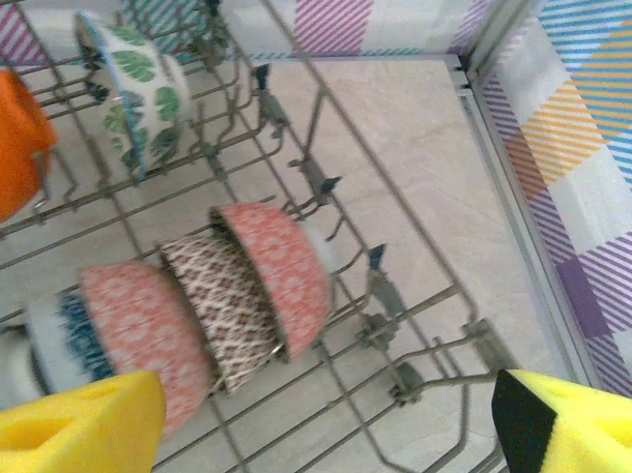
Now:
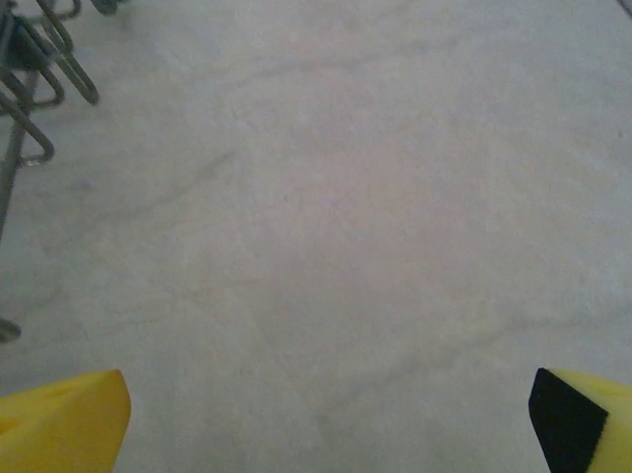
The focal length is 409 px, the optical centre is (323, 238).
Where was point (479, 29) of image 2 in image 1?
[411, 180]
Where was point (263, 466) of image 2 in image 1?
[319, 418]
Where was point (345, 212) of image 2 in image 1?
[345, 298]
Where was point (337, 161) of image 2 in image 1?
[340, 268]
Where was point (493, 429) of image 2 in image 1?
[409, 397]
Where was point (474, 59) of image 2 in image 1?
[408, 202]
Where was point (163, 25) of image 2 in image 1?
[228, 164]
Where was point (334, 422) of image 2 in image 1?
[346, 399]
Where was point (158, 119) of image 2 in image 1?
hidden
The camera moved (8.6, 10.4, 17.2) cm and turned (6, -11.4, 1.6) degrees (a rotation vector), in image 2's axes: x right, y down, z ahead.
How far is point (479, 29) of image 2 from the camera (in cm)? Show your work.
Same point in image 1: (411, 180)
Lens distortion: small
With the camera's turn undone = (411, 180) rotated by (-6, 11.4, -1.6) degrees = (499, 217)
Parallax in y = 217 - 29 = 188 px
Pixels from centre = 217 - 238 = -21 px
Depth = (focal length * move down - pixels from centre * move ahead) / parallax = (409 * 10.4 - (-21) * 17.2) / 188 = (4253.6 - (-361.2)) / 188 = 4614.8 / 188 = 24.5 cm
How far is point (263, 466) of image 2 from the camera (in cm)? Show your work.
Same point in image 1: (319, 418)
Lens distortion: small
With the camera's turn undone = (319, 418) rotated by (-6, 11.4, -1.6) degrees = (410, 475)
Parallax in x = 410 - 263 = 147 px
Pixels from centre = 410 - 323 = 87 px
Depth = (focal length * move right - pixels from centre * move ahead) / parallax = (409 * 8.6 - 87 * 17.2) / 147 = (3517.4 - 1496.4) / 147 = 2021 / 147 = 13.7 cm
